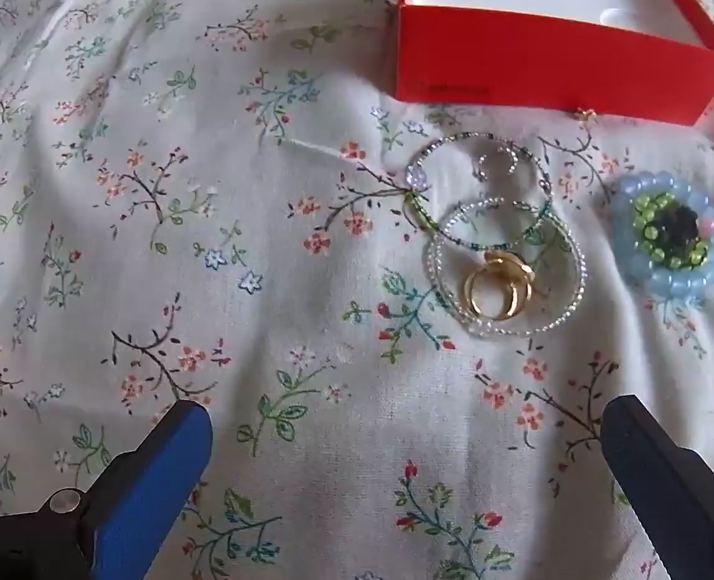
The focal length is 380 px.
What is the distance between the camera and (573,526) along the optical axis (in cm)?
13.6

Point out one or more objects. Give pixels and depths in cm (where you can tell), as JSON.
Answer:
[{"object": "floral bedsheet", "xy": [96, 215], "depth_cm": 20.5}, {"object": "open red box", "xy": [544, 76], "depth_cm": 19.1}, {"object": "blue bead bracelet", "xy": [667, 238]}]

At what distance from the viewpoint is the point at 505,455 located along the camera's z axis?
0.492 feet

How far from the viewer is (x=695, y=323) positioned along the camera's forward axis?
16.1 centimetres

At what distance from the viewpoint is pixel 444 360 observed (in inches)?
6.47

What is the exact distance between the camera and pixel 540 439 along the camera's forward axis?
0.152 meters

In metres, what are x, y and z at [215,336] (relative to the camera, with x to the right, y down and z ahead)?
(-0.056, 0.019, 0.176)

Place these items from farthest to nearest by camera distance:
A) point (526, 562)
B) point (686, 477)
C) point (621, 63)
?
point (621, 63)
point (526, 562)
point (686, 477)

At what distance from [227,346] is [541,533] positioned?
0.449 ft

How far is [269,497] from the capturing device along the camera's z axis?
14.8cm

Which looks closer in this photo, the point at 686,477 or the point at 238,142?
the point at 686,477

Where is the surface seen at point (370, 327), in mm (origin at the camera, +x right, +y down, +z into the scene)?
(5, 14, 171)

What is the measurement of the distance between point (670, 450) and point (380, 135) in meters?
0.176

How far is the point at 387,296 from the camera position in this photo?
0.175m

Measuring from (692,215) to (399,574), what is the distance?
0.661 feet

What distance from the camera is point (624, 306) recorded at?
0.546ft

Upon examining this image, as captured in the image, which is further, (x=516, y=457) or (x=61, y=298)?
(x=61, y=298)

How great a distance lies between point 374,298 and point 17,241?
0.215 metres
